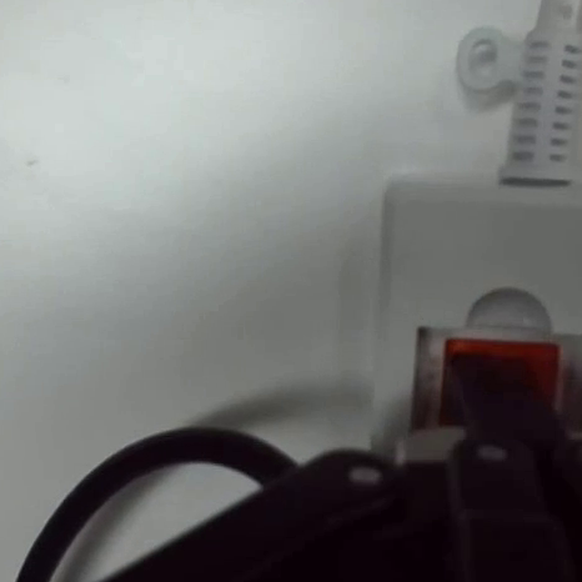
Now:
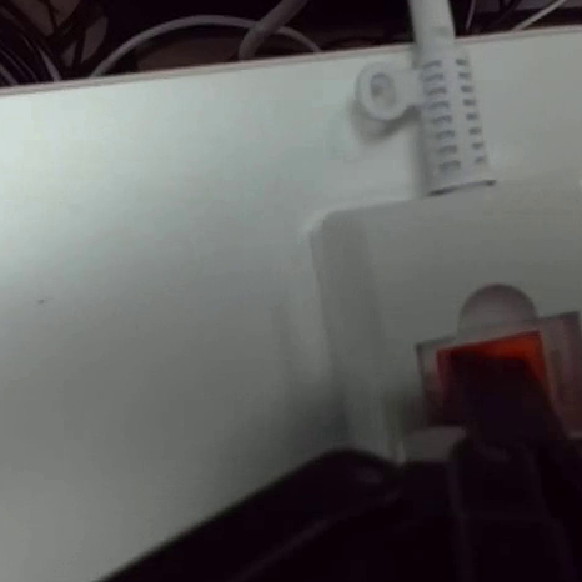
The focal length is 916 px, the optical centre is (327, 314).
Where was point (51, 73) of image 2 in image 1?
out of view
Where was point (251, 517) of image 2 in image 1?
on the gripper
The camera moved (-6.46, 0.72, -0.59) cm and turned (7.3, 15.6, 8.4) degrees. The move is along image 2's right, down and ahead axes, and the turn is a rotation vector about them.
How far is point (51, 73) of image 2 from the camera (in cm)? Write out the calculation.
Same point in image 1: out of view, so can't triangulate
Depth by eye ≈ 85.5 cm
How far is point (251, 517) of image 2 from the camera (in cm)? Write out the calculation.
Same point in image 1: it moves with the camera, so can't triangulate
Depth by eye ≈ 11.0 cm
